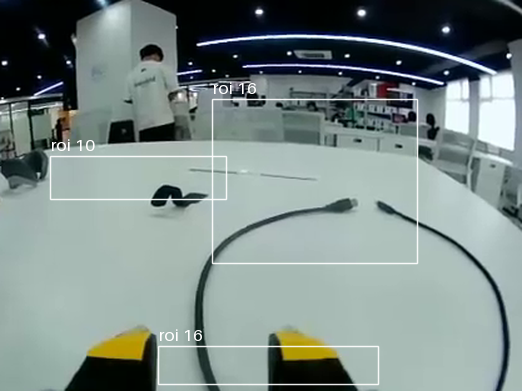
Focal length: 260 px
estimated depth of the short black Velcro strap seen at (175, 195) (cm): 34
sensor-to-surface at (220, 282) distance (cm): 20
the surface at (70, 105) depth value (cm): 258
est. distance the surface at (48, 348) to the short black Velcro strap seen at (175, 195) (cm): 25
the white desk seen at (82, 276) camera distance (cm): 19
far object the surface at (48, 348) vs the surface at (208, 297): surface at (208, 297)
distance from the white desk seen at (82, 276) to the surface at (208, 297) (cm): 12
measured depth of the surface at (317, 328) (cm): 16
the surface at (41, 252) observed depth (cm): 21
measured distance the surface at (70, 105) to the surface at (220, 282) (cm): 358
